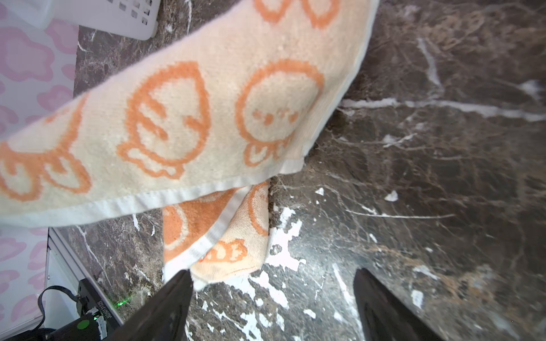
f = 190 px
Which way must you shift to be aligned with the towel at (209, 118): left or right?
Left.
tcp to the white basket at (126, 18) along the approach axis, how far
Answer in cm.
~21.1 centimetres.
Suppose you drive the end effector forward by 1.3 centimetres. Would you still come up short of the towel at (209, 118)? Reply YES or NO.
YES.
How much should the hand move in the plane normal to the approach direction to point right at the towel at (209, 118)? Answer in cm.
Left by 2.7 centimetres; up by 6.8 centimetres.
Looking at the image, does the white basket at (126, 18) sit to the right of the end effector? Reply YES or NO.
NO.
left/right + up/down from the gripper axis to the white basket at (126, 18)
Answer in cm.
Left by 16.5 centimetres; up by 13.6 centimetres.
